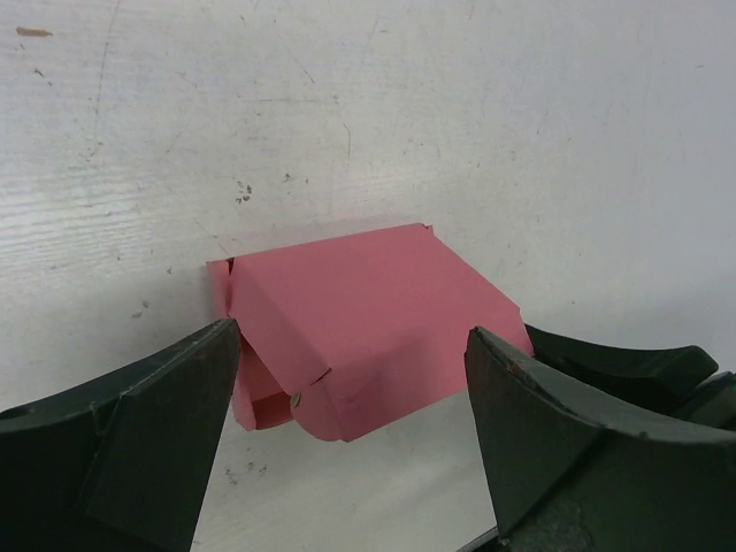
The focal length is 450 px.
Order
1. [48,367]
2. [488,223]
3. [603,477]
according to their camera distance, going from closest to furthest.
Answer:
[603,477] < [48,367] < [488,223]

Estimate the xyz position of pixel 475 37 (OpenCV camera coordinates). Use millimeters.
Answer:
(78, -174, 320)

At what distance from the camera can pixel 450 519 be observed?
31.5cm

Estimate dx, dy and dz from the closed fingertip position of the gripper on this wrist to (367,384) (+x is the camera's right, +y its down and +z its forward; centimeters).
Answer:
(0.6, 2.1, 1.8)

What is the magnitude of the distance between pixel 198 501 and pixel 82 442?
5.7cm

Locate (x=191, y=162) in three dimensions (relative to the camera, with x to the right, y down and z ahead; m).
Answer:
(-0.089, -0.060, 0.229)

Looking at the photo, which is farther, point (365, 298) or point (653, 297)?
point (653, 297)

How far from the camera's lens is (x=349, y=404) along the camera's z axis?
161mm

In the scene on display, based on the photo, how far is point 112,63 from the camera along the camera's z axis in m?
0.211

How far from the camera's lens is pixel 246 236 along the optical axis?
9.58 inches

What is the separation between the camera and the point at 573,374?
0.208 m

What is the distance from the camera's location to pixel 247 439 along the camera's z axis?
245 millimetres

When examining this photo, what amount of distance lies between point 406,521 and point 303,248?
0.199 meters

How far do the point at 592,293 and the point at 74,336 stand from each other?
0.378 m

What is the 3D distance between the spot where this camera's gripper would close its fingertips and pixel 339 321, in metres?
0.035

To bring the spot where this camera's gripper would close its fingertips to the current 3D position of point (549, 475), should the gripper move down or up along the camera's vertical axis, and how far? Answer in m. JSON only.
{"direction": "down", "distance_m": 0.017}

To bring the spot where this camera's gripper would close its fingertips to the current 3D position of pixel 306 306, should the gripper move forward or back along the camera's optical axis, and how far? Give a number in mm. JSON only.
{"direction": "forward", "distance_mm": 37}

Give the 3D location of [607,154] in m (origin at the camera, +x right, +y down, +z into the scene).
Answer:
(0.214, -0.112, 0.396)

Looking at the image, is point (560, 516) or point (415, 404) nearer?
point (560, 516)

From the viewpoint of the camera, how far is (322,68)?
0.862ft

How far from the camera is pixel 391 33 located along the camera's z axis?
0.937 ft

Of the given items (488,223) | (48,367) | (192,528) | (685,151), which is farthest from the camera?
(685,151)

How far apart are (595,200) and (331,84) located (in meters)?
0.255

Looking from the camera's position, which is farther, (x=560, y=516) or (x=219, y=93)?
(x=219, y=93)

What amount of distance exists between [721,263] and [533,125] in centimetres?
32.5

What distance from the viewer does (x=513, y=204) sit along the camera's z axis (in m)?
0.340
